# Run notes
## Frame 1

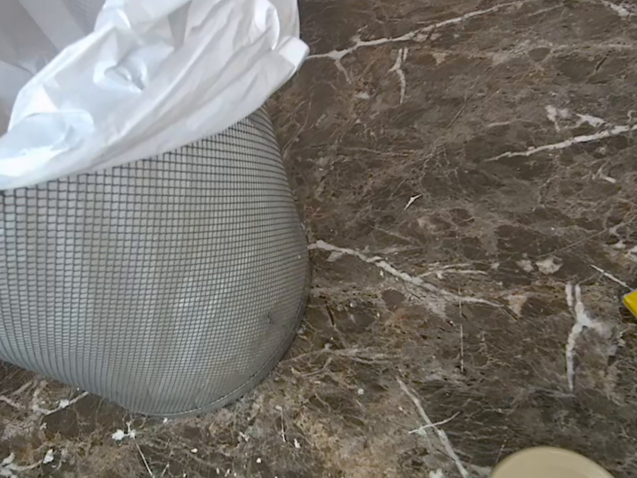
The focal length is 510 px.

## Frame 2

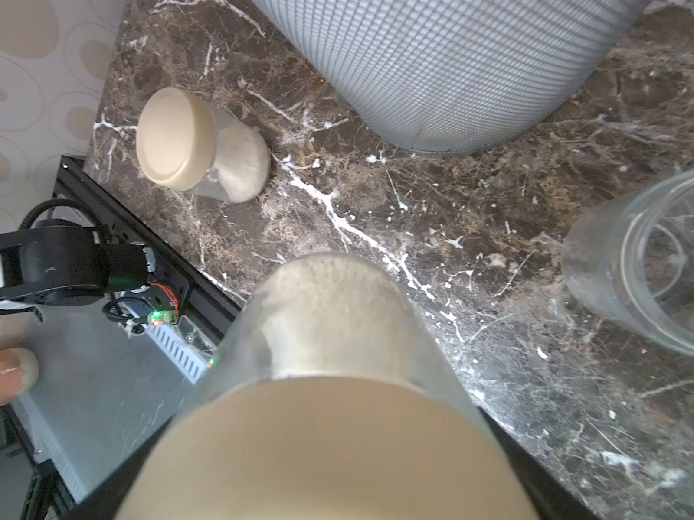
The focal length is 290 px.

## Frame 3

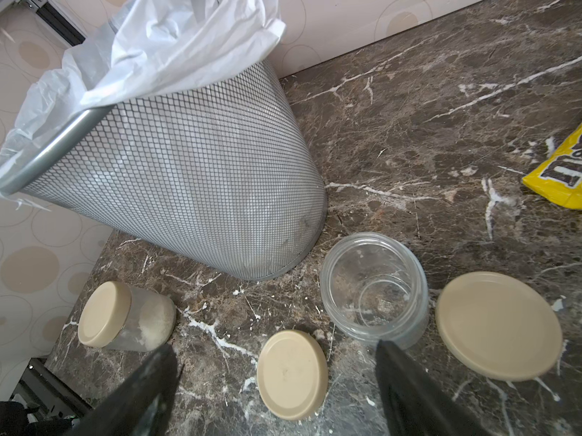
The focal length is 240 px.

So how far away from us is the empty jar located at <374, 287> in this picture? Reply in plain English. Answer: The estimated depth of the empty jar located at <374, 287> from the camera is 29.0 cm.
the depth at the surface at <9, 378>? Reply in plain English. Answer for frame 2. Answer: From the look of it, the surface at <9, 378> is 50.2 cm from the camera.
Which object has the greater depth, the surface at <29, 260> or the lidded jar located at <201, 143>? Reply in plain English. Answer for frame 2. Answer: Comparing the surface at <29, 260> with the lidded jar located at <201, 143>, the object at greater depth is the surface at <29, 260>.
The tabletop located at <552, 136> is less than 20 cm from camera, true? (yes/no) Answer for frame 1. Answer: No.
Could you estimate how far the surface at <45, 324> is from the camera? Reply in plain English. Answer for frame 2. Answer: The distance between the camera and the surface at <45, 324> comes out to 53.9 cm.
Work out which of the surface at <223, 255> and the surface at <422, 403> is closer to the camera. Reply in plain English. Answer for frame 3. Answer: Weighing the surface at <223, 255> against the surface at <422, 403> for camera distance, the nearer is the surface at <422, 403>.
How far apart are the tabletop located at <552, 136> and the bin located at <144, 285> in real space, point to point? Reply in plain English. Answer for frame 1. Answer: The distance of the tabletop located at <552, 136> from the bin located at <144, 285> is about 35.2 cm.
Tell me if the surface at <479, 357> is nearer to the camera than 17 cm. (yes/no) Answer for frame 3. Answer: No.
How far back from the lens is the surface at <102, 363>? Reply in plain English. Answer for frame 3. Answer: The estimated depth of the surface at <102, 363> from the camera is 44.1 cm.
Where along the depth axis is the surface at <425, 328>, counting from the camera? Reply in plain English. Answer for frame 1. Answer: The distance from the camera to the surface at <425, 328> is 38.2 cm.
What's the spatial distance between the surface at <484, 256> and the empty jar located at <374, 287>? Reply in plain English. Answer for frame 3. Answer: The straight-line distance between the surface at <484, 256> and the empty jar located at <374, 287> is 11.1 cm.
